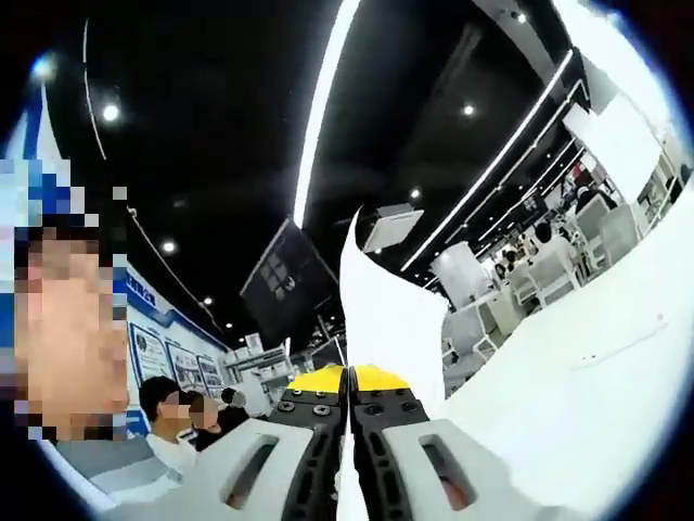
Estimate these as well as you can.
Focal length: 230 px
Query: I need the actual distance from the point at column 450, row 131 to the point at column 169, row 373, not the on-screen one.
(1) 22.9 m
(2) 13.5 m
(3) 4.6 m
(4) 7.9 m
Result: 3
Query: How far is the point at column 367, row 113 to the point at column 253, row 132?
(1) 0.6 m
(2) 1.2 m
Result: 2
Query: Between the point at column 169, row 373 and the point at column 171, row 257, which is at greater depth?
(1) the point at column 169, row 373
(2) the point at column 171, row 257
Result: 2
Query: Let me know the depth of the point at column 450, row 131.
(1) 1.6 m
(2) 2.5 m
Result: 2
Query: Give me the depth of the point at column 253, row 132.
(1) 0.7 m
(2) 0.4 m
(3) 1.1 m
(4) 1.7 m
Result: 4
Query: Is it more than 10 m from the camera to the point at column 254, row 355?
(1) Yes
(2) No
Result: 2
